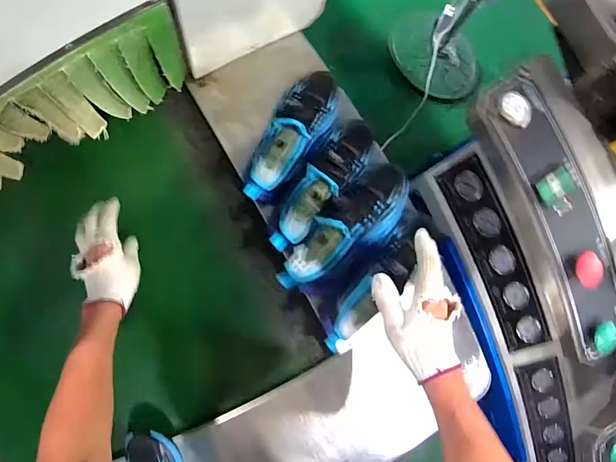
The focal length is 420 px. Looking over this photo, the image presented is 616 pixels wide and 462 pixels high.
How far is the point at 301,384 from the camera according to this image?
94.8 cm

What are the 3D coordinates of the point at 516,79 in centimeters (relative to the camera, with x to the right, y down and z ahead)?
(29.3, -18.8, 48.4)

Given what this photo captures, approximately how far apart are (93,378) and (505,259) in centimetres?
72.9

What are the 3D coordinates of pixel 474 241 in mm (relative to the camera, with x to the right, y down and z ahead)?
(341, 27, 797)

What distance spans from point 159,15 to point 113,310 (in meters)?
0.396

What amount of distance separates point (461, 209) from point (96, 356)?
0.686 metres

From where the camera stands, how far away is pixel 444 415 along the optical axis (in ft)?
1.401

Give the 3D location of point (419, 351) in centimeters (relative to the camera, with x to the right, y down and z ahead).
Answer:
(13.0, 13.4, 44.5)

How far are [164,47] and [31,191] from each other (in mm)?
388

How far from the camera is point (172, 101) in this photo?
0.675 metres

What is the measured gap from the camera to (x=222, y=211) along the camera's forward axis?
685 millimetres

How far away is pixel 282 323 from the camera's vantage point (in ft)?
2.220

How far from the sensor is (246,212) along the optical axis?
684mm

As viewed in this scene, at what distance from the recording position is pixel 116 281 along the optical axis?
0.501 meters

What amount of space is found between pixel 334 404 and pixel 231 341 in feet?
1.486

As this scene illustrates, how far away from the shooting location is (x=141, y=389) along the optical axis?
0.663 meters

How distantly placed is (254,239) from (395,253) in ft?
0.754

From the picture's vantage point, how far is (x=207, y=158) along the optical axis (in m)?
0.681
